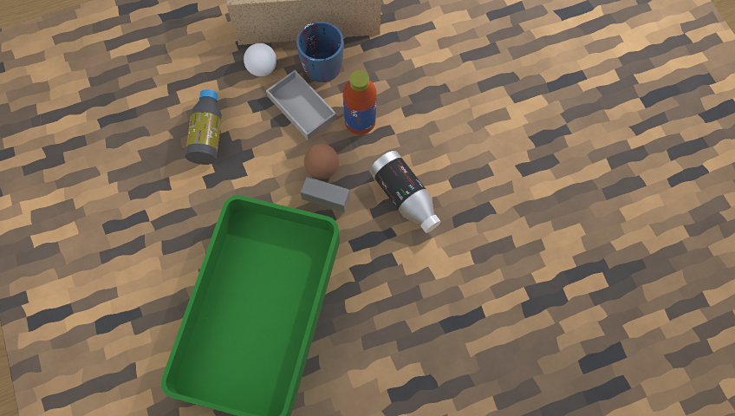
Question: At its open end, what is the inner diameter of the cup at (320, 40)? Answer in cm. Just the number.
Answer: 7.1

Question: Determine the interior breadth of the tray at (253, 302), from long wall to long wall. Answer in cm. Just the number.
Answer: 17.2

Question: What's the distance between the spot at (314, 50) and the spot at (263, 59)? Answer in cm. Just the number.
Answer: 10.2

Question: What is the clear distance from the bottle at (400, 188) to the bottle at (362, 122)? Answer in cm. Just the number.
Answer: 7.0

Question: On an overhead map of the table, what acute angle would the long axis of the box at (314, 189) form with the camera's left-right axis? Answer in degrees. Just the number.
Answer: 18

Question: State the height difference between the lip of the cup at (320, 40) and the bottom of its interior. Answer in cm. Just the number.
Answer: 7.5

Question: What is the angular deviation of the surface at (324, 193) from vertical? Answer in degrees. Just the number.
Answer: 89

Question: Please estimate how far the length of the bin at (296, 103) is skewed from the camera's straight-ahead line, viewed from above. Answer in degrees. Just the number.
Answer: 41

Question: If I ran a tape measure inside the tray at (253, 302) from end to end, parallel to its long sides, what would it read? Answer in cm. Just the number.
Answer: 30.2

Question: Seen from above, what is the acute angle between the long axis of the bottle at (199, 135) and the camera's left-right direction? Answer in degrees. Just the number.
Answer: 88

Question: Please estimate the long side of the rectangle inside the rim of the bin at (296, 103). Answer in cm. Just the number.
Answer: 10.7

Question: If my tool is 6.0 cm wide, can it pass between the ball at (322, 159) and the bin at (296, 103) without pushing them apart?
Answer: No

